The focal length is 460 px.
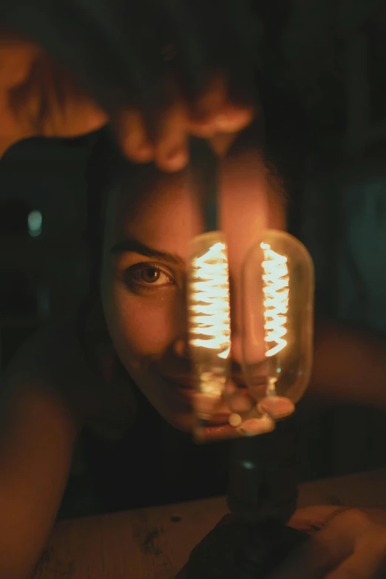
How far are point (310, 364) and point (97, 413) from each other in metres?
0.25

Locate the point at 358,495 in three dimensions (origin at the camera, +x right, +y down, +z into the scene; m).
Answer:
(0.19, 0.23, 0.52)

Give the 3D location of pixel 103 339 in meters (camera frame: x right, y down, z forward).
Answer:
(-0.10, 0.06, 0.51)

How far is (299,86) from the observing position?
44 centimetres

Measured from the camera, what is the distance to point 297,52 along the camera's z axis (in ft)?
1.52

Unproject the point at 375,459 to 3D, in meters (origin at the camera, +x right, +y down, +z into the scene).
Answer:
(0.26, 0.24, 0.65)

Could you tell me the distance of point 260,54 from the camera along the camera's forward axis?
1.28ft

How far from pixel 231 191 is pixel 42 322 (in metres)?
0.28

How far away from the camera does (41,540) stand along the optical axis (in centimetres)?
41

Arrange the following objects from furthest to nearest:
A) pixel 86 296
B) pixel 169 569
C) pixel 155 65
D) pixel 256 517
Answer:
pixel 86 296
pixel 169 569
pixel 256 517
pixel 155 65

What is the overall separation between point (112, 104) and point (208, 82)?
0.07 meters

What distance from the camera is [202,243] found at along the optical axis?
0.37 m

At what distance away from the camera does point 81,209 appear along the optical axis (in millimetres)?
506

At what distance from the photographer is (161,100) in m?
0.29

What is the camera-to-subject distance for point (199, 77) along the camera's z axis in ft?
0.91

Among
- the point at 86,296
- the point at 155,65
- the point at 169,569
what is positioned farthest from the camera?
the point at 86,296

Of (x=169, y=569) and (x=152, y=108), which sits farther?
(x=169, y=569)

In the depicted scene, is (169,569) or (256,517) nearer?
(256,517)

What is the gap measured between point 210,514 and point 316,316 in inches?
9.3

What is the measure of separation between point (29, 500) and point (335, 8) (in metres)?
0.55

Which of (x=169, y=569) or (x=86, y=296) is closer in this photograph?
(x=169, y=569)

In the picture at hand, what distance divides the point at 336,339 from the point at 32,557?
0.37m

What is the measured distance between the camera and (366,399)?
1.73ft
